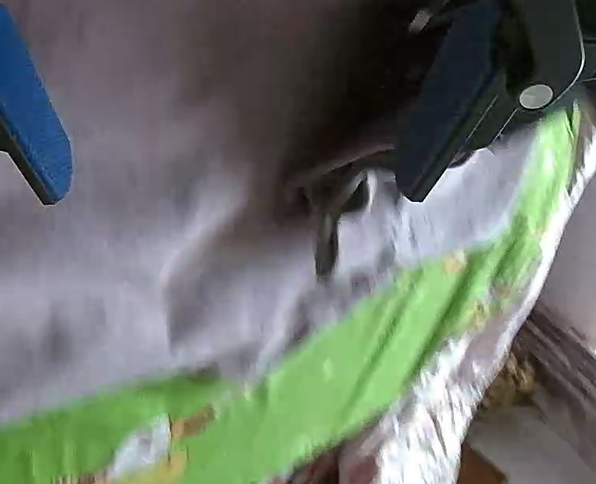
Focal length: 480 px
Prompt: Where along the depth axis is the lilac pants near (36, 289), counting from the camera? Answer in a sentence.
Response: Seen from the camera, the lilac pants near (36, 289) lie at a depth of 0.180 m.

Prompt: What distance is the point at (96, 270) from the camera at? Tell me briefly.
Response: The point at (96, 270) sits 0.197 m from the camera.

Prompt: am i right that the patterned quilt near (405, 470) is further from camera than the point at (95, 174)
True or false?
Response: true

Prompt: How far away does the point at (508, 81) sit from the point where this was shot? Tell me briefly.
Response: The point at (508, 81) is at a depth of 0.078 m.

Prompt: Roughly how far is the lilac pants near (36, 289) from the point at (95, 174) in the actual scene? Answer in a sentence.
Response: A straight line from the lilac pants near (36, 289) to the point at (95, 174) would be 0.054 m long.

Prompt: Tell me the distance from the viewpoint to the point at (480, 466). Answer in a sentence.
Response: Judging by eye, the point at (480, 466) is 2.045 m from the camera.

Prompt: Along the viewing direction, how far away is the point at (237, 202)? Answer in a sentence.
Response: In camera coordinates, the point at (237, 202) has a depth of 0.232 m.

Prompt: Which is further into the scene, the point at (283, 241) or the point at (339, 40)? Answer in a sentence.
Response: Ranking the point at (283, 241) and the point at (339, 40) by depth, the farther comes out as the point at (283, 241).

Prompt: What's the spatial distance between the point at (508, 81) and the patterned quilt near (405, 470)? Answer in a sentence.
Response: The point at (508, 81) and the patterned quilt near (405, 470) are 1.388 m apart.

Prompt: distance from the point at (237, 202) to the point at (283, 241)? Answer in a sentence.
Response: A straight line from the point at (237, 202) to the point at (283, 241) would be 0.046 m long.

